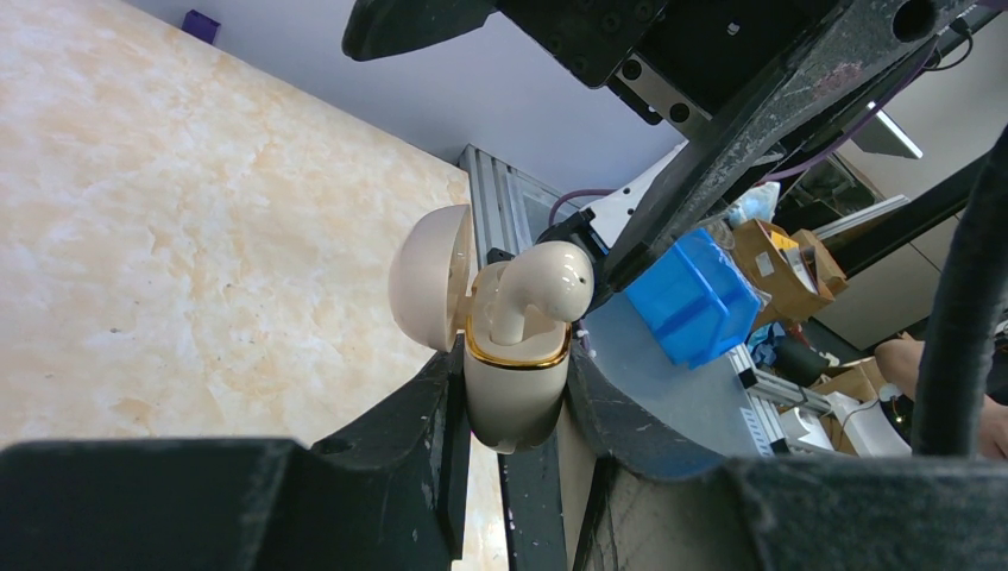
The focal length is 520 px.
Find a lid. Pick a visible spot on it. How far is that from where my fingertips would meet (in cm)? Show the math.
Where the fingertips would meet: at (512, 352), depth ≈ 14.9 cm
Lid: at (428, 274), depth ≈ 10.3 cm
Ahead = object depth − fingertip depth = 10.3 − 14.9 = -4.6 cm
Right of the fingertips ≈ -1.7 cm
Down from the fingertips ≈ -2.2 cm
Distance = √(ahead² + right² + down²) = √((-4.6)² + (-1.7)² + (-2.2)²) = 5.4 cm
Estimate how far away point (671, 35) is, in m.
0.156
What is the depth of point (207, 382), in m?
0.349
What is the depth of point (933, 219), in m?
3.643
